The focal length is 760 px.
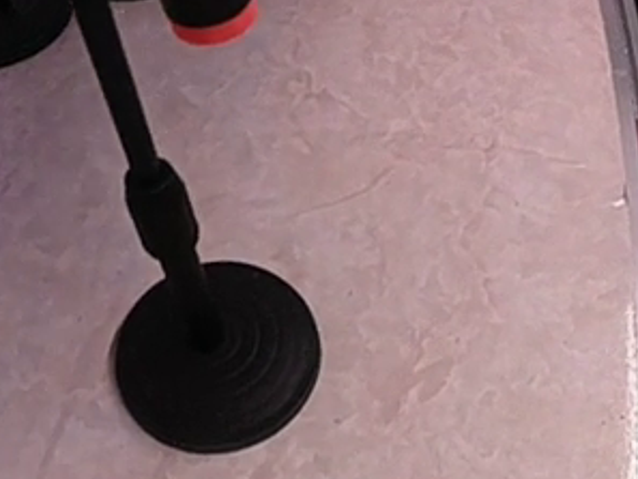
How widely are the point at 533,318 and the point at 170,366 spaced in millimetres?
194

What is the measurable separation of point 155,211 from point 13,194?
0.240 meters

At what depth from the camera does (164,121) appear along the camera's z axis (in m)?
0.513

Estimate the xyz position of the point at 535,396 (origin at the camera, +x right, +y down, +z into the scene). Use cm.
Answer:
(11.2, 8.0, 37.5)

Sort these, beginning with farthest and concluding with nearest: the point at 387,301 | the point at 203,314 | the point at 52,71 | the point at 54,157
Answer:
1. the point at 52,71
2. the point at 54,157
3. the point at 387,301
4. the point at 203,314

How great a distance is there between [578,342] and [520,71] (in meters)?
0.210

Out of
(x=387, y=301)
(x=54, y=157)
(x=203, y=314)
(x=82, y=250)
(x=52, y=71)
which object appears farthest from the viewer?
(x=52, y=71)

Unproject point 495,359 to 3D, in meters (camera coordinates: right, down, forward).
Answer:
(0.093, 0.063, 0.389)

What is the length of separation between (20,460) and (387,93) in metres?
0.329

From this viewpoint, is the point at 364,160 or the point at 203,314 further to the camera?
the point at 364,160

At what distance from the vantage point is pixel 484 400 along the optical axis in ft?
1.233

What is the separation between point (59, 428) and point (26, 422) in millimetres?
20

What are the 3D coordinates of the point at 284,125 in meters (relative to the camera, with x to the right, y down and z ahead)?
(-0.022, -0.075, 0.501)

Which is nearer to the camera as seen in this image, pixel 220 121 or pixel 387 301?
pixel 387 301

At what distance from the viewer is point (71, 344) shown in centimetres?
41.4

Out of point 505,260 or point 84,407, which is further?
point 505,260

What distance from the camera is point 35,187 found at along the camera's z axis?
0.487 metres

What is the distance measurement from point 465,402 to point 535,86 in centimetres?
23.5

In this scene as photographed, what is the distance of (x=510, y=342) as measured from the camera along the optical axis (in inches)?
15.51

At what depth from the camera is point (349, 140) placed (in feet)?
1.597

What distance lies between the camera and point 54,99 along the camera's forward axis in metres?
0.538

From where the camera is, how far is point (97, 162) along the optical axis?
495 mm

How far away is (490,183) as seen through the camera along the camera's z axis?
45.6 cm
